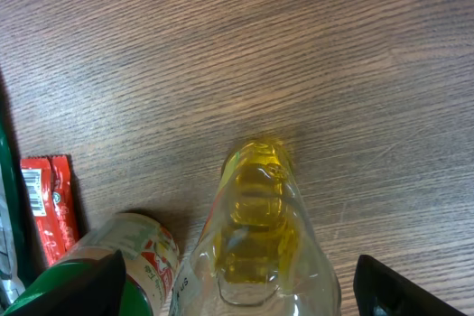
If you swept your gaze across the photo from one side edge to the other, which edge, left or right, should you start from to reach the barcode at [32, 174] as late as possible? right
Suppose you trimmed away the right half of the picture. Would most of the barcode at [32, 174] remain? yes
